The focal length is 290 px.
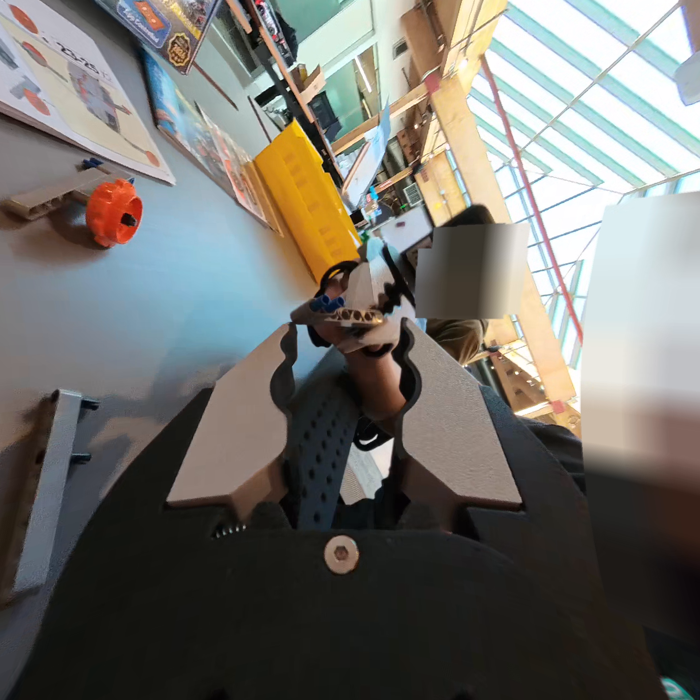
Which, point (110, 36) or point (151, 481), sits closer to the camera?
point (151, 481)

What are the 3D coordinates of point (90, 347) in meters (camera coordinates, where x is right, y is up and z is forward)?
(-0.129, 0.001, 0.147)

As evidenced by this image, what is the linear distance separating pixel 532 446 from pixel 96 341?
194 mm

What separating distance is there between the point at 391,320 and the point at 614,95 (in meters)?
6.899

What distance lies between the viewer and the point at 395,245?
13.049 feet

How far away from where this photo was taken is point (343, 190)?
131.1cm

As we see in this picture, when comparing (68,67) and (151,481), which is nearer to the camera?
(151,481)

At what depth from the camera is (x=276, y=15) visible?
240.1 cm

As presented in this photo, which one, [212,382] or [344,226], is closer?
[212,382]

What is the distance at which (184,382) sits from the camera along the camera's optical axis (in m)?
0.191

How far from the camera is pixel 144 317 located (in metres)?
0.183

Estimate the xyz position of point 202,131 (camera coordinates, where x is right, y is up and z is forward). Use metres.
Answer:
(-0.193, 0.287, 0.385)

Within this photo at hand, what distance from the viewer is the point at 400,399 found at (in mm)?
451

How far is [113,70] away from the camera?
265mm

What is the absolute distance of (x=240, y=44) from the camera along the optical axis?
14.381 feet

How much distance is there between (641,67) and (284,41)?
4.895 meters

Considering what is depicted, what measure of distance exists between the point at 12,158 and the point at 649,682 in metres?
0.280

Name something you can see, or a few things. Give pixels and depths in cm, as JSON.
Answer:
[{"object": "grey table", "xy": [113, 322], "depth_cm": 16.4}, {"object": "black perforated mat", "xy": [322, 447], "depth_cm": 27.8}, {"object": "grey beam", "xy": [55, 195], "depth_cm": 15.2}]
